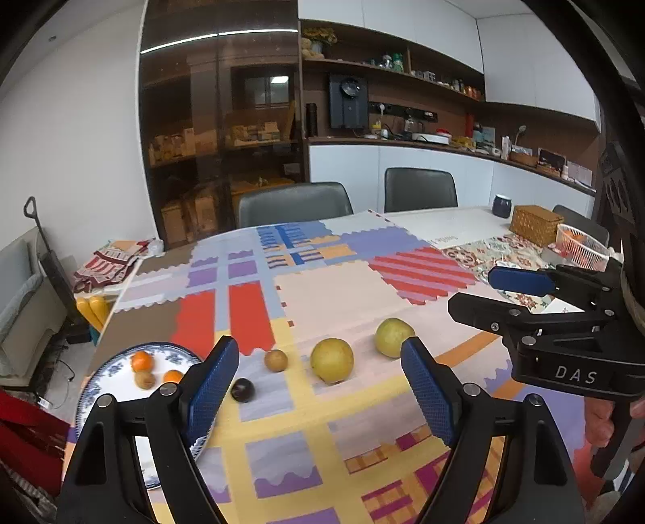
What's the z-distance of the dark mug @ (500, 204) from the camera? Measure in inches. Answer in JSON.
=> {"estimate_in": 31.5}
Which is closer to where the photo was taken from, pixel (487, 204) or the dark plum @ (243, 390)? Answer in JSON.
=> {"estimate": "dark plum @ (243, 390)"}
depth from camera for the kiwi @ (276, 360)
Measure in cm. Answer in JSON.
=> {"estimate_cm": 27.1}
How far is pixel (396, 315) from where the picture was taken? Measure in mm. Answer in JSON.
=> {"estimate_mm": 360}
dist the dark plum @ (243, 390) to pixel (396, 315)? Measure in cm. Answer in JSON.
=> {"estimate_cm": 24.1}
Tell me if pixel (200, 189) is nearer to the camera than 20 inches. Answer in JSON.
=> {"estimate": false}
